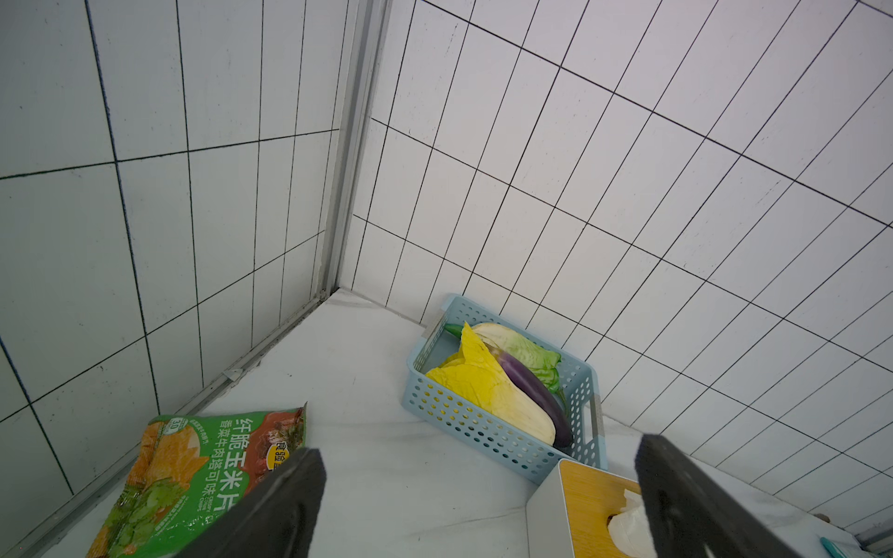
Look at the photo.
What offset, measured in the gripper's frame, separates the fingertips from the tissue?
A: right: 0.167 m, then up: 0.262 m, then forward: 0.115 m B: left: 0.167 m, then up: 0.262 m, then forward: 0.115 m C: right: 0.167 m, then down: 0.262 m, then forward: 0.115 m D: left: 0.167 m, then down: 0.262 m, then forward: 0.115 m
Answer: C
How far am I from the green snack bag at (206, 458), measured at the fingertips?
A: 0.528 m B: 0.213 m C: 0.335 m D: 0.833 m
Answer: C
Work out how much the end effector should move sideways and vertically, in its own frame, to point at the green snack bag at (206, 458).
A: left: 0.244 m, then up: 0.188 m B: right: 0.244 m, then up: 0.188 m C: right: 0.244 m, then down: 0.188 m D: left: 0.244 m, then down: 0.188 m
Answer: D
